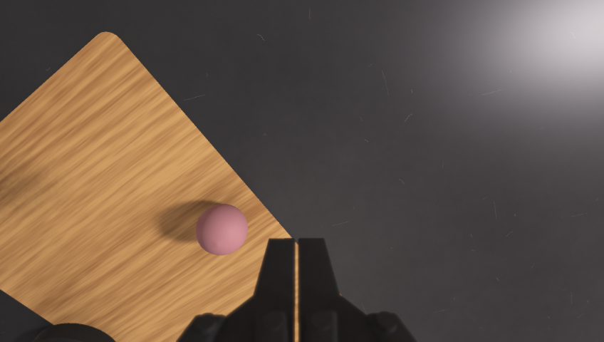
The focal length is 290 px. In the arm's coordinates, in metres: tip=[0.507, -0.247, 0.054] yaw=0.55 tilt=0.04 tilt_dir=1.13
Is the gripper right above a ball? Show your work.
Ball: pixel (221, 229)
Where the gripper would land: (290, 143)
Gap right in the image ≈ -0.055 m
Gap up in the image ≈ -0.057 m
Image right, in the arm's axes = (cos(yaw), sin(yaw)) = (cos(0.55), sin(0.55)) = (0.853, 0.523)
Image up, in the arm's axes = (-sin(yaw), cos(yaw)) = (-0.523, 0.853)
Move = gap right * image right + gap up * image up = -0.055 * (0.853, 0.523) + (-0.057) * (-0.523, 0.853) = (-0.017, -0.077) m
Goal = tip + move = (0.507, -0.247) + (-0.017, -0.077) = (0.490, -0.324) m
Distance to move = sqrt((-0.017)^2 + (-0.077)^2) = 0.079 m
Lined up (within 0.02 m)? 0.079 >= 0.02, so no
